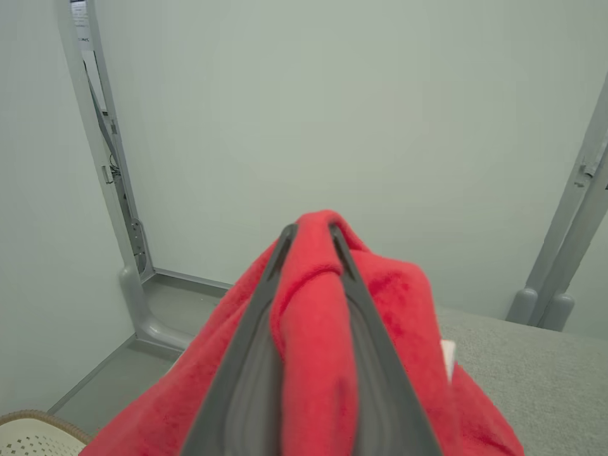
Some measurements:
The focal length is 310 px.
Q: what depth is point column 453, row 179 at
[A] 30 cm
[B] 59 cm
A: [B] 59 cm
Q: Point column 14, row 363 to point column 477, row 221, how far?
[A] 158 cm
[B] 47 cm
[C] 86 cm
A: [C] 86 cm
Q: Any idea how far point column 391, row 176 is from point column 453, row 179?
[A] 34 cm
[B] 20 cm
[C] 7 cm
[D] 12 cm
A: [D] 12 cm
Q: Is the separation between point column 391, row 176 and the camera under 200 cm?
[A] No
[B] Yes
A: [B] Yes
